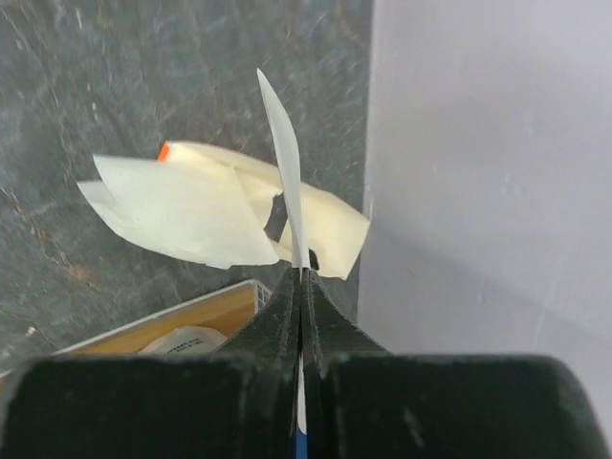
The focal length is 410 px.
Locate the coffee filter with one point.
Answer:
(288, 177)

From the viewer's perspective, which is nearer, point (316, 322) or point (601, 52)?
point (316, 322)

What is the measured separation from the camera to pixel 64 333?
1.138 feet

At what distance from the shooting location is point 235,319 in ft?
1.454

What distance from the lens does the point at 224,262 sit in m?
0.294

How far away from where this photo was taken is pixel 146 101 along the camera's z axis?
1.063ft

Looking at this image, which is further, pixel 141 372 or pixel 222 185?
pixel 222 185

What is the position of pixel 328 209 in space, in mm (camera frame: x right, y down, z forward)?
(19, -16, 343)

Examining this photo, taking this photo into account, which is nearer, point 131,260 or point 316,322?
point 316,322

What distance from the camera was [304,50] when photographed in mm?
398

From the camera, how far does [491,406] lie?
32 mm

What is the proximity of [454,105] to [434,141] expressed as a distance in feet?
0.139

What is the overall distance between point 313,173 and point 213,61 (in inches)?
6.45

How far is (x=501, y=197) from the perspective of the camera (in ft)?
1.289

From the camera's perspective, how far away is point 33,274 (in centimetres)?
31.6

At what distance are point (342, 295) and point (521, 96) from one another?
333mm

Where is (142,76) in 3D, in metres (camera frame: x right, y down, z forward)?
(-0.125, -0.118, 0.316)

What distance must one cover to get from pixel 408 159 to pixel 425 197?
0.047m
